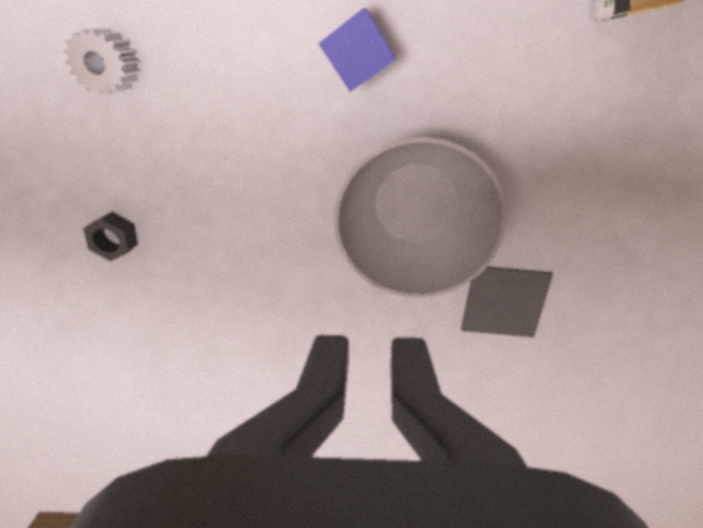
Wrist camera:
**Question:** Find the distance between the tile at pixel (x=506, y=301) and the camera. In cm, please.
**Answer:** 37.6

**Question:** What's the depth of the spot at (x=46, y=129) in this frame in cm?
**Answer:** 34.6

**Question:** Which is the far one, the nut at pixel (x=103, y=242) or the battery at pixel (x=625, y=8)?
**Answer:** nut

